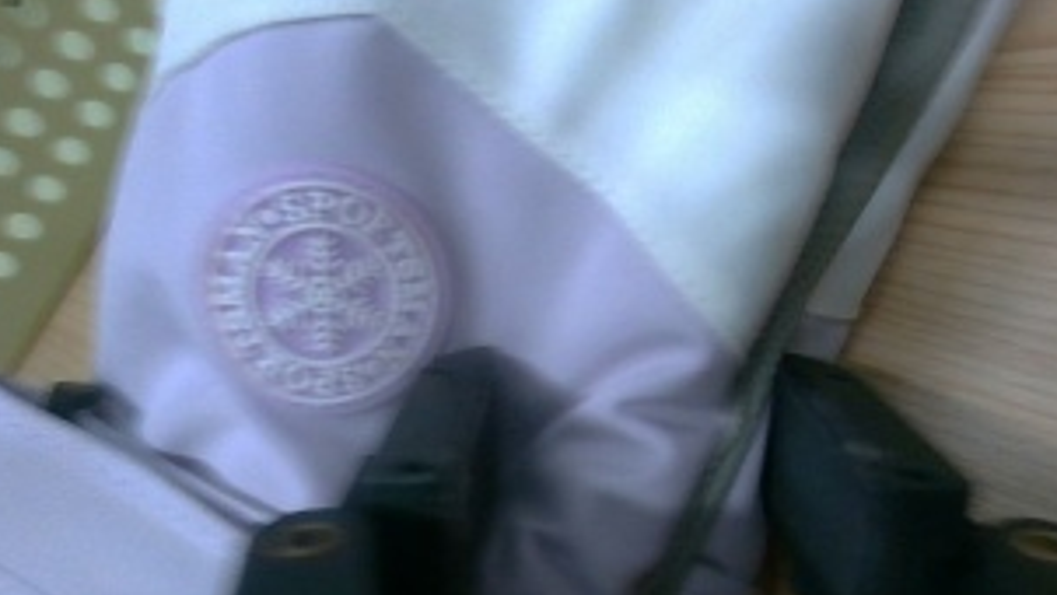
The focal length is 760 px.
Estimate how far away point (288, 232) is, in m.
0.099
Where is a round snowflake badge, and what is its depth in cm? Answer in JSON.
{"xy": [323, 295], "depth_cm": 10.0}
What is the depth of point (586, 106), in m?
0.098
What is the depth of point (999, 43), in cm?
11.6
